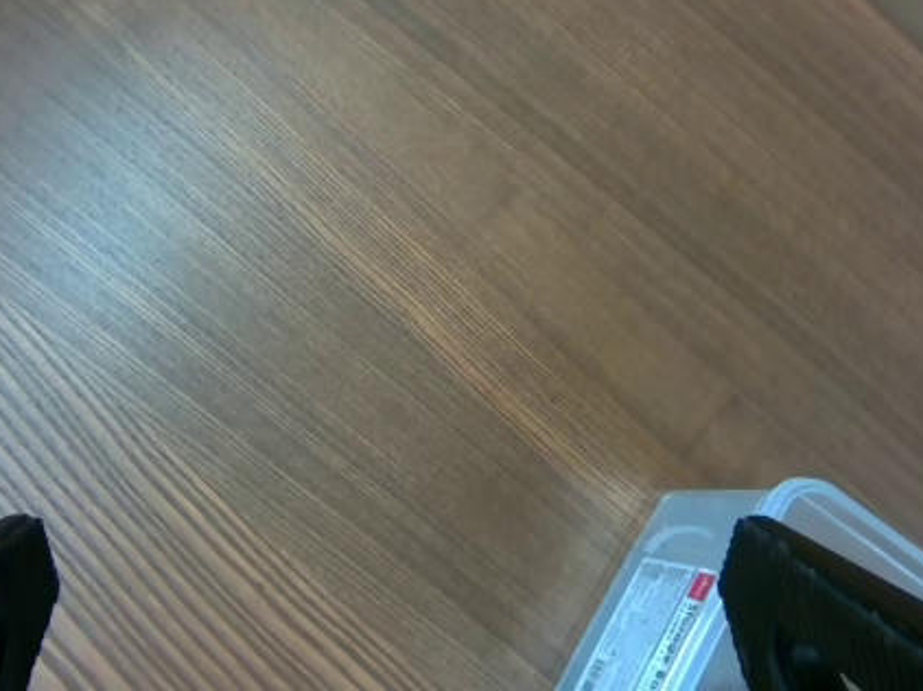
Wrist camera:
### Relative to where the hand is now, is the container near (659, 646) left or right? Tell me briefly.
Right.

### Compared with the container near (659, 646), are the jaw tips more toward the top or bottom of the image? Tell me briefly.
The jaw tips are nearer the top of the image than the container near (659, 646).

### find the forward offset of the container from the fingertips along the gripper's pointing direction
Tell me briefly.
122 mm forward.

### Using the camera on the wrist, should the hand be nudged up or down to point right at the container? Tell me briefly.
The gripper should go down.

